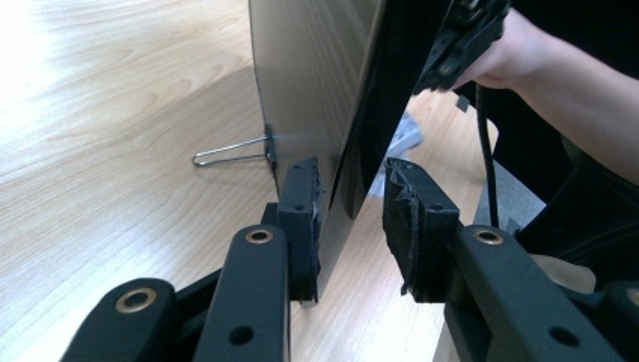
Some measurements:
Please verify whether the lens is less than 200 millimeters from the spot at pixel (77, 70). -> Nope
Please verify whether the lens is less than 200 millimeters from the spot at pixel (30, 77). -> Nope
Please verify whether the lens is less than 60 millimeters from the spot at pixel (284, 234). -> Nope
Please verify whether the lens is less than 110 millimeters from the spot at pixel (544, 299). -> Yep
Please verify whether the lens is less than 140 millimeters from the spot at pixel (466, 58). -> Nope
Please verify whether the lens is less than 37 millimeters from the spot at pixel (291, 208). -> Nope
